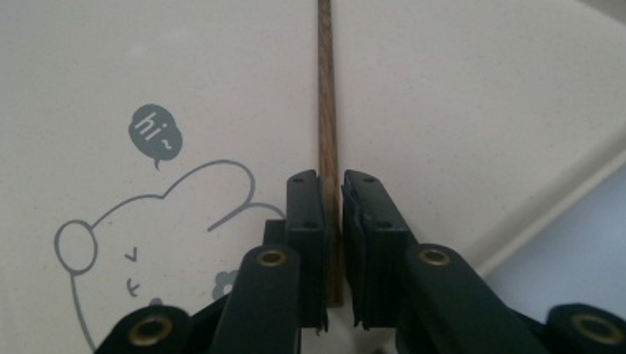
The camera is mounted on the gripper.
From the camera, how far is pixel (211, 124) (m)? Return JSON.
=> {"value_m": 0.141}
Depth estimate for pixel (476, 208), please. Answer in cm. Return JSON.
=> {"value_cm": 11.6}
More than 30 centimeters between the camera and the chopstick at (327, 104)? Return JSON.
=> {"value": false}
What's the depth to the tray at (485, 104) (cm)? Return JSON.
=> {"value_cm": 13.4}
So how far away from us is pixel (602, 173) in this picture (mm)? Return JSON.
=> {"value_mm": 108}
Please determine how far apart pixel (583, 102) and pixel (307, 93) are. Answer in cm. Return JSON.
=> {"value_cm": 10.0}
